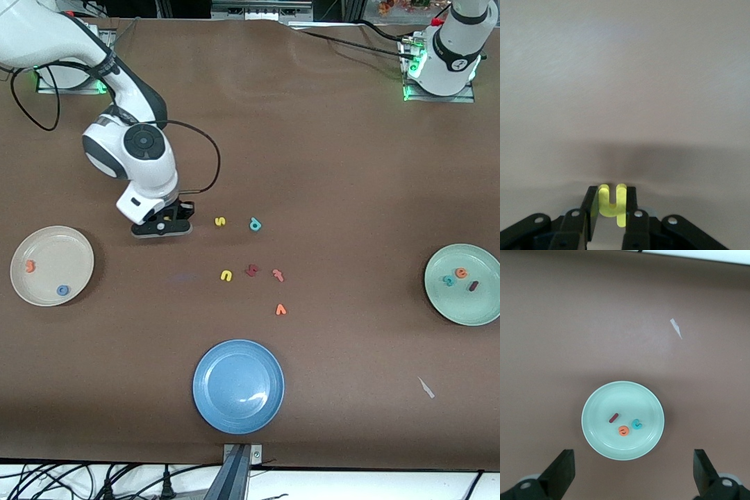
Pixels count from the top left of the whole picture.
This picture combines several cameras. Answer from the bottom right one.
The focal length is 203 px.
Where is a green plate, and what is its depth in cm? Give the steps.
Pixel: (601, 443)
Opposite edges: (581, 420), (664, 420)
Size in pixels = 664 - 581 = 83 px
Physical size ≈ 19.8 cm
Depth = focal length × physical size / size in pixels = 203 × 19.8 / 83 = 48.4 cm
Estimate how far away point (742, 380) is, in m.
0.51
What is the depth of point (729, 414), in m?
0.52
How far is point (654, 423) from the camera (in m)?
0.50
